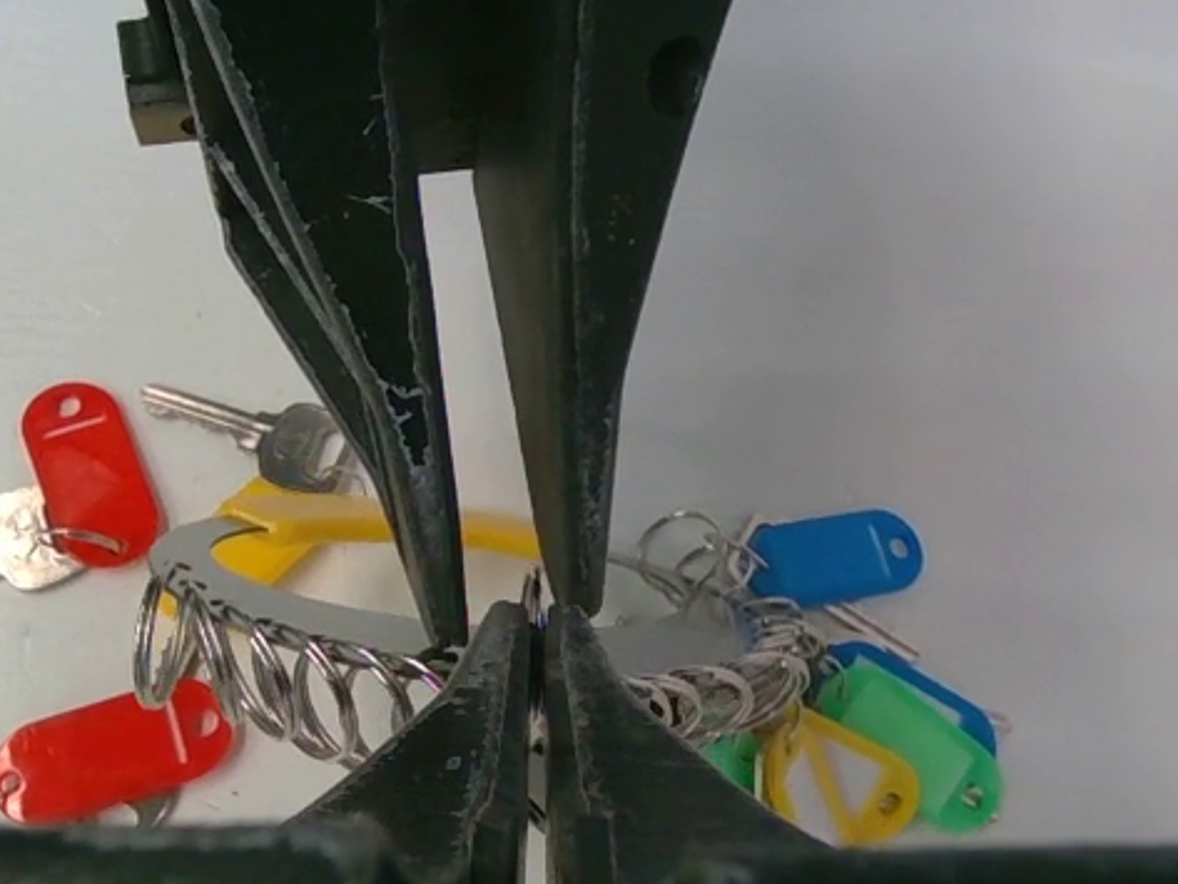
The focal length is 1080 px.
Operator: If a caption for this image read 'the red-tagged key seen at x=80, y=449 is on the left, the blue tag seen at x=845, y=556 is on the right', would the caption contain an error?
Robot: no
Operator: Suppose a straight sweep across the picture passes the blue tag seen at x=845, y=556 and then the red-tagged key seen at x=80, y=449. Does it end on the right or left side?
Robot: left
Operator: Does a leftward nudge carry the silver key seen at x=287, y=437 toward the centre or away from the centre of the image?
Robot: away from the centre
